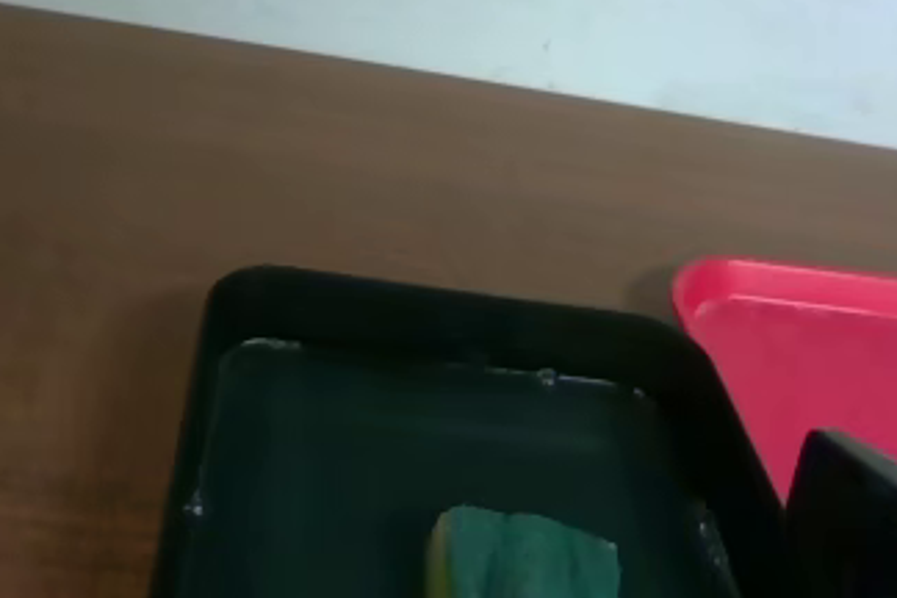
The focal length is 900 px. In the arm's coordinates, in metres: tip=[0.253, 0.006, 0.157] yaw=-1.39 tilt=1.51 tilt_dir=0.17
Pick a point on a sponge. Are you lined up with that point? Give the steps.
Sponge: at (521, 571)
Going straight down, the gripper lands: below the picture
Offset right in the picture ≈ 0.073 m
Offset up in the picture ≈ 0.100 m
Picture right, in the arm's axes = (cos(yaw), sin(yaw)) = (cos(-1.39), sin(-1.39)) = (0.180, -0.984)
Picture up, in the arm's axes = (-sin(yaw), cos(yaw)) = (0.984, 0.180)
Move = offset right × picture right + offset up × picture up = 0.073 × (0.180, -0.984) + 0.100 × (0.984, 0.180) = (0.112, -0.054) m
Target = tip + move = (0.253, 0.006) + (0.112, -0.054) = (0.365, -0.048) m
Length of the move = √(0.112² + (-0.054)²) = 0.124 m
Lined up (within 0.02 m)? 0.124 ≥ 0.02, so no
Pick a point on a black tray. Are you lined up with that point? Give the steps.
Black tray: at (397, 402)
Going straight down, the gripper lands: below the picture
Offset right in the picture ≈ 0.046 m
Offset up in the picture ≈ 0.188 m
Picture right, in the arm's axes = (cos(yaw), sin(yaw)) = (cos(-1.39), sin(-1.39)) = (0.180, -0.984)
Picture up, in the arm's axes = (-sin(yaw), cos(yaw)) = (0.984, 0.180)
Move = offset right × picture right + offset up × picture up = 0.046 × (0.180, -0.984) + 0.188 × (0.984, 0.180) = (0.193, -0.011) m
Target = tip + move = (0.253, 0.006) + (0.193, -0.011) = (0.446, -0.005) m
Length of the move = √(0.193² + (-0.011)²) = 0.193 m
Lined up (within 0.02 m)? 0.193 ≥ 0.02, so no
